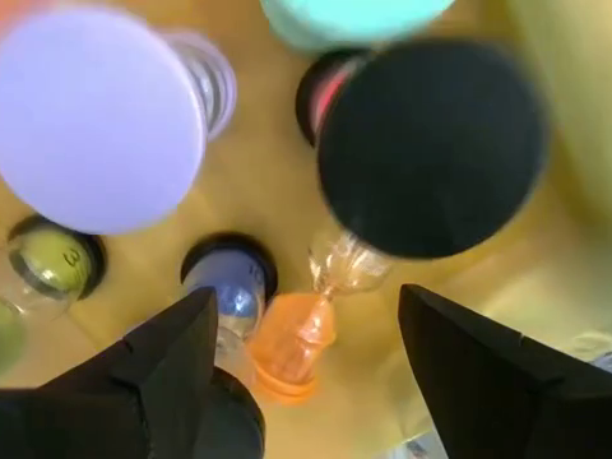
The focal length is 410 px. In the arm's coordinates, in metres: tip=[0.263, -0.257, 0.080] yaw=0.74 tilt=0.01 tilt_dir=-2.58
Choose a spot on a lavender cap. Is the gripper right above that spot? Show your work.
Lavender cap: at (91, 121)
Going straight down, the gripper lands at: (301, 204)
Gap right in the image ≈ -0.045 m
Gap up in the image ≈ 0.047 m
Image right, in the arm's axes = (cos(yaw), sin(yaw)) = (cos(0.74), sin(0.74)) = (0.738, 0.674)
Image up, in the arm's axes = (-sin(yaw), cos(yaw)) = (-0.674, 0.738)
Move = gap right · image right + gap up · image up = -0.045 · (0.738, 0.674) + 0.047 · (-0.674, 0.738) = (-0.065, 0.004) m
New position = tip + move = (0.263, -0.257) + (-0.065, 0.004) = (0.198, -0.253) m
Length of the move = √((-0.065)² + 0.004²) = 0.065 m
Lined up (within 0.02 m)? 0.065 ≥ 0.02, so no
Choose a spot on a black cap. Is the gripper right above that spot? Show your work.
Black cap: at (431, 145)
Going straight down, the gripper lands at: (301, 204)
Gap right in the image ≈ 0.019 m
Gap up in the image ≈ 0.043 m
Image right, in the arm's axes = (cos(yaw), sin(yaw)) = (cos(0.74), sin(0.74)) = (0.738, 0.674)
Image up, in the arm's axes = (-sin(yaw), cos(yaw)) = (-0.674, 0.738)
Move = gap right · image right + gap up · image up = 0.019 · (0.738, 0.674) + 0.043 · (-0.674, 0.738) = (-0.015, 0.045) m
New position = tip + move = (0.263, -0.257) + (-0.015, 0.045) = (0.248, -0.212) m
Length of the move = √((-0.015)² + 0.045²) = 0.047 m
Lined up (within 0.02 m)? 0.047 ≥ 0.02, so no
